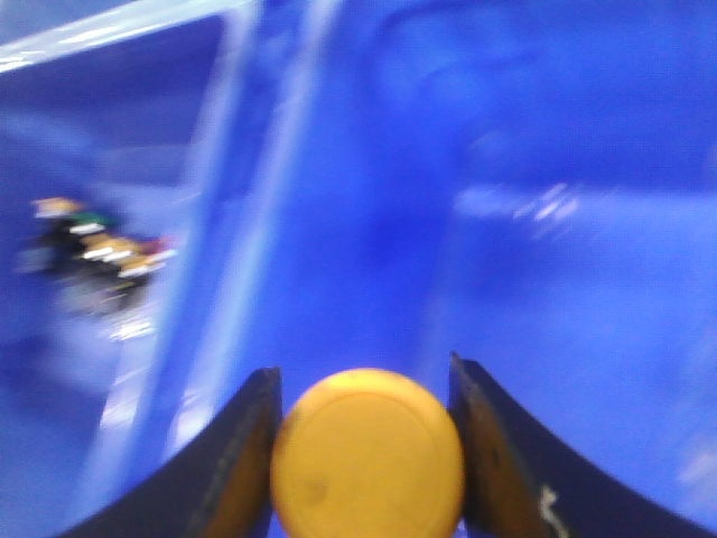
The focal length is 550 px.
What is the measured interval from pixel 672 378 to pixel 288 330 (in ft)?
0.602

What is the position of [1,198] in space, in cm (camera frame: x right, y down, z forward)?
(-36.3, -5.9, 55.7)

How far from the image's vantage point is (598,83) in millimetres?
263

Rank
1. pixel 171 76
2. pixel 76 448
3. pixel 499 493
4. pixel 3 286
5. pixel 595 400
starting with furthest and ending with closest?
pixel 3 286, pixel 76 448, pixel 171 76, pixel 595 400, pixel 499 493

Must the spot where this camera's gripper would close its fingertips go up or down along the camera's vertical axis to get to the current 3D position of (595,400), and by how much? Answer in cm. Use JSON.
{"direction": "down", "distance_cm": 4.1}

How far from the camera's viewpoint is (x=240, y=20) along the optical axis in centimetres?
27.9

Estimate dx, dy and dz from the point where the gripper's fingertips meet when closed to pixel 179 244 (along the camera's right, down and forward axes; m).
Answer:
(-0.086, -0.038, 0.138)

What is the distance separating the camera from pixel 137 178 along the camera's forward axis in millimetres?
571

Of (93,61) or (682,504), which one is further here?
(93,61)

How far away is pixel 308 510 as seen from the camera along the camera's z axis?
89 millimetres

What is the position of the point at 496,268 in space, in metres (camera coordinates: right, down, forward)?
(0.080, 0.006, 0.328)

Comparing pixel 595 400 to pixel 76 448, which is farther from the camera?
pixel 76 448

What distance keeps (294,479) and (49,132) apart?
0.589 metres

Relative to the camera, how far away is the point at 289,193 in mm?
234

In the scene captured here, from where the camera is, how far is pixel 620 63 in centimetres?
24.5

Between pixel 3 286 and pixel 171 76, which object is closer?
pixel 171 76

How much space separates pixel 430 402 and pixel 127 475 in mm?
195

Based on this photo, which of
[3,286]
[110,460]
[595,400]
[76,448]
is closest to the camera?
[110,460]

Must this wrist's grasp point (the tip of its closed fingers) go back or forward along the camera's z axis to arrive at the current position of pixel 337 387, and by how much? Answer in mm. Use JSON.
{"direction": "back", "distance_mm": 17}

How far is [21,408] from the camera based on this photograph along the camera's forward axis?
56.6 centimetres

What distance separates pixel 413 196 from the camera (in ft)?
1.025

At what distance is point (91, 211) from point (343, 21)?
0.458 meters

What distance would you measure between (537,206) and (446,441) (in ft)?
0.826

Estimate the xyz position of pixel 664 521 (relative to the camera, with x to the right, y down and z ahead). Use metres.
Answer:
(0.034, 0.030, 0.062)

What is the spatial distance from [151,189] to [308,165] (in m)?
0.363

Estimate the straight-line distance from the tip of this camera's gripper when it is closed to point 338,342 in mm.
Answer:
153

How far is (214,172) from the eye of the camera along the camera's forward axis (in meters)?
0.264
